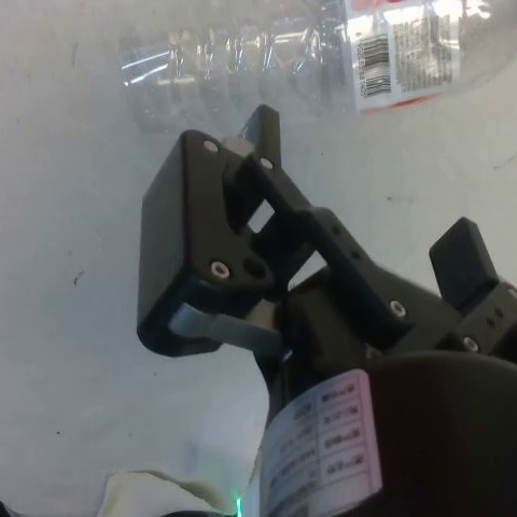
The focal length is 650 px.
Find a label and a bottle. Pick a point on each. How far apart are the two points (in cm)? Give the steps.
Label: at (405, 42), depth ~ 28.9 cm
Bottle: at (312, 59), depth ~ 29.2 cm
Offset across the image ~ 4.1 cm
Depth offset = 29.2 - 28.9 = 0.3 cm
Distance = sqrt(offset across the image**2 + depth offset**2) = sqrt(4.1**2 + 0.3**2) = 4.1 cm
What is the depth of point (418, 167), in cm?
41.1
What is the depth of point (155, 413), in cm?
59.2
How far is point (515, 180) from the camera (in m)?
0.422
